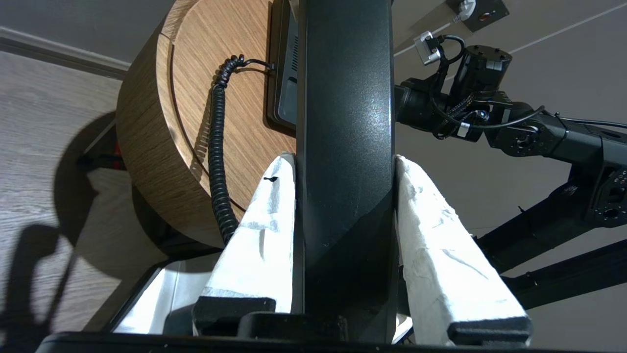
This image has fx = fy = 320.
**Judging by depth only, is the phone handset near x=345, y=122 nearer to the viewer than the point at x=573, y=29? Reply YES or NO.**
YES.

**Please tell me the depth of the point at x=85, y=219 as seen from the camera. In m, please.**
~0.775m.

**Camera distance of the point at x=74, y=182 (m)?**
~0.776m.

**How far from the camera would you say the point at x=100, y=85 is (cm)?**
~86.7cm.

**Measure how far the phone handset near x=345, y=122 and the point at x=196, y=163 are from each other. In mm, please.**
~289mm.

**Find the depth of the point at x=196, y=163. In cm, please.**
~35.2cm.

